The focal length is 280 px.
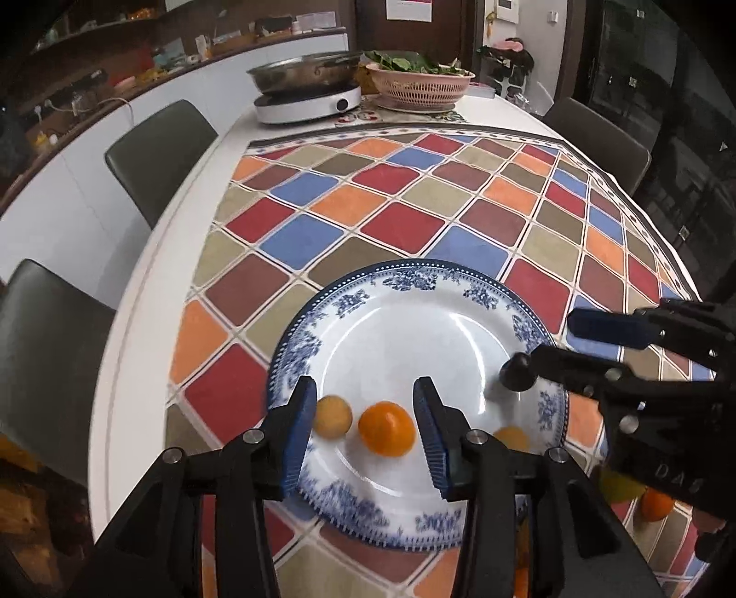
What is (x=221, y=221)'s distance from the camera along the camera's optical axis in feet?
1.03

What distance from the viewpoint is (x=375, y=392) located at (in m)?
0.19

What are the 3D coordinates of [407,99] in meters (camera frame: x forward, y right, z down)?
(0.463, 0.090, -0.446)

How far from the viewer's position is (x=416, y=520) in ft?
0.44

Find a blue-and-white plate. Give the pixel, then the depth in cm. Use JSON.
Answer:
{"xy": [416, 275], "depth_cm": 23.2}

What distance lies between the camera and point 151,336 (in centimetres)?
22.6

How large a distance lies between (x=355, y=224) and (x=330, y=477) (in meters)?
0.24

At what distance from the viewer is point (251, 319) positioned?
232 mm

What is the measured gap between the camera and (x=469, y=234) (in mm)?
275

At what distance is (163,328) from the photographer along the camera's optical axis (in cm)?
23.1

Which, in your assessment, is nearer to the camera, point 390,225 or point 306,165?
point 390,225

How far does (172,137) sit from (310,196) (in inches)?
22.14

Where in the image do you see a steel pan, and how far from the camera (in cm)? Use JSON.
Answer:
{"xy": [307, 77], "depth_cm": 40.4}

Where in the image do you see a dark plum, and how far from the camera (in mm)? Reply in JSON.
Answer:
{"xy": [519, 378], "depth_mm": 164}

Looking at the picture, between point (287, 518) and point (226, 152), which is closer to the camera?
point (287, 518)

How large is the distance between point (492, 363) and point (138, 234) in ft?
3.68

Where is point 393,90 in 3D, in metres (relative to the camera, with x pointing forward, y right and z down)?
(0.456, 0.059, -0.466)

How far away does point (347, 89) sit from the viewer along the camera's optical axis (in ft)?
1.50

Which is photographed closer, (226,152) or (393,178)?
(393,178)

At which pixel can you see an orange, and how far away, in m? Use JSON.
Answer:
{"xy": [388, 429], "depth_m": 0.147}

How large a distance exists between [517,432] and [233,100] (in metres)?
1.90
